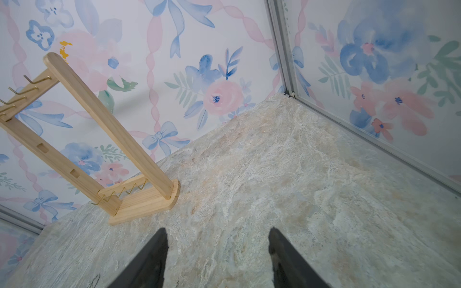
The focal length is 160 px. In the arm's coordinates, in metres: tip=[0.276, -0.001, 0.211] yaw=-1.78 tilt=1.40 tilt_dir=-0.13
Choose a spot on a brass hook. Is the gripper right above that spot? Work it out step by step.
Brass hook: at (48, 77)
Where the gripper would land: below the picture
Gap right in the picture ≈ -0.257 m
Gap up in the picture ≈ 0.234 m
Picture right, in the arm's axes = (cos(yaw), sin(yaw)) = (cos(-1.78), sin(-1.78)) = (-0.208, -0.978)
Picture up, in the arm's axes = (-sin(yaw), cos(yaw)) = (0.978, -0.208)
Move = gap right · picture right + gap up · picture up = -0.257 · (-0.208, -0.978) + 0.234 · (0.978, -0.208) = (0.282, 0.203) m
Goal = tip + move = (0.276, -0.001) + (0.282, 0.203) = (0.558, 0.202) m
Distance to move = √(0.282² + 0.203²) = 0.347 m
Lined up (within 0.02 m)? 0.347 ≥ 0.02, so no
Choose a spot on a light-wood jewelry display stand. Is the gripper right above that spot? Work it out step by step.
Light-wood jewelry display stand: at (156, 199)
Where the gripper would land: below the picture
Gap right in the picture ≈ -0.299 m
Gap up in the picture ≈ 0.232 m
Picture right, in the arm's axes = (cos(yaw), sin(yaw)) = (cos(-1.78), sin(-1.78)) = (-0.208, -0.978)
Picture up, in the arm's axes = (-sin(yaw), cos(yaw)) = (0.978, -0.208)
Move = gap right · picture right + gap up · picture up = -0.299 · (-0.208, -0.978) + 0.232 · (0.978, -0.208) = (0.289, 0.244) m
Goal = tip + move = (0.276, -0.001) + (0.289, 0.244) = (0.565, 0.243) m
Distance to move = √(0.289² + 0.244²) = 0.378 m
Lined up (within 0.02 m)? 0.378 ≥ 0.02, so no
